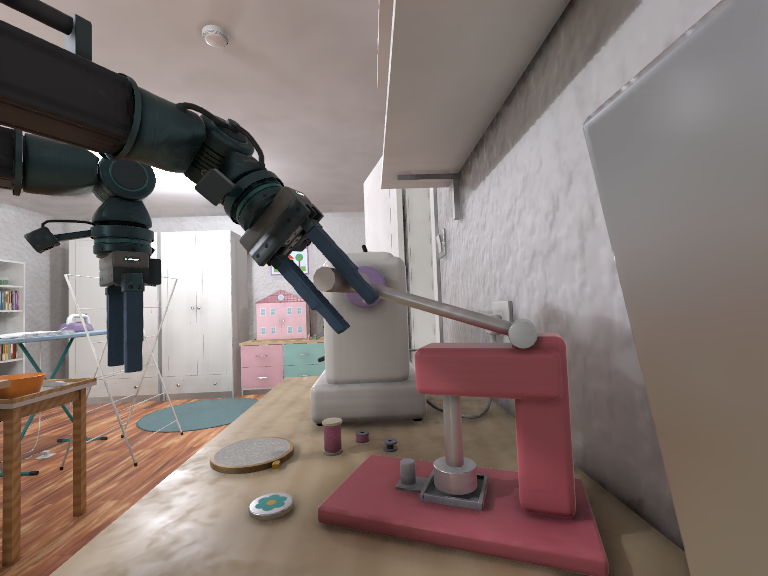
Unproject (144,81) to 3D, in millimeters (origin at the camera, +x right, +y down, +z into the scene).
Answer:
(-1307, -1127, 2036)

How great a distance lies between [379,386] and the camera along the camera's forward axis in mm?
638

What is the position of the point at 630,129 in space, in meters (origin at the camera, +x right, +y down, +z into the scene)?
(0.042, -0.027, 0.063)

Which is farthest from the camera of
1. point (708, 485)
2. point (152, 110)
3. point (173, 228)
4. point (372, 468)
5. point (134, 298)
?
point (173, 228)

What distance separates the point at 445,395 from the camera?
0.368 meters

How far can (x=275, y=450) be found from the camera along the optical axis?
0.514 meters

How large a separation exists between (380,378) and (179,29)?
6.237ft

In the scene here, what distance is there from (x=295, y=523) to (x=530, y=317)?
417 millimetres

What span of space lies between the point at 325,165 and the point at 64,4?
6.505 feet

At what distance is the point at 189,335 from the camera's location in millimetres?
4307

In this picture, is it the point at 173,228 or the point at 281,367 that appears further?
the point at 173,228

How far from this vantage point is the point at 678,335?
6.2cm

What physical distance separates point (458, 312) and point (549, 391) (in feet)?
0.346

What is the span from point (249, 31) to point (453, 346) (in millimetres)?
1937

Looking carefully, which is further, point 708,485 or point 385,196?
point 385,196

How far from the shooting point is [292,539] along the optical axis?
32.8 cm

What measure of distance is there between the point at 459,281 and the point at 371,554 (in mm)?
784

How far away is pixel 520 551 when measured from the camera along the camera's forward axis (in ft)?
0.940

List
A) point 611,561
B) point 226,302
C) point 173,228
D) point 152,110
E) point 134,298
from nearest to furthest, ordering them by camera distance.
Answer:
point 611,561, point 152,110, point 134,298, point 226,302, point 173,228

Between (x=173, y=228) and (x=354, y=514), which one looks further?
(x=173, y=228)

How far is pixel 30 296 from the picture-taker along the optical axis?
434.6 cm

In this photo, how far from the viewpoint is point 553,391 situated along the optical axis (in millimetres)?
313

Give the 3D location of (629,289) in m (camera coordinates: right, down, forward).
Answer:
(0.047, 0.000, 0.071)
